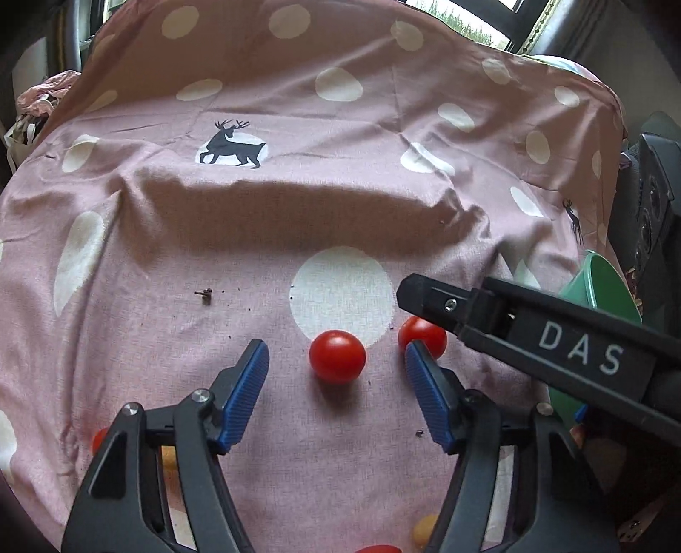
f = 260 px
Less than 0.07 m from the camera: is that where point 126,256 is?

no

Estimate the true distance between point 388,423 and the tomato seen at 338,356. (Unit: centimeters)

approx 5.1 cm

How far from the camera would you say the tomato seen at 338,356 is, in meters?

Approximately 0.119 m.

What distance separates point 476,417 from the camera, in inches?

2.5 in from the camera.

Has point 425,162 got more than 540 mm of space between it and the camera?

no

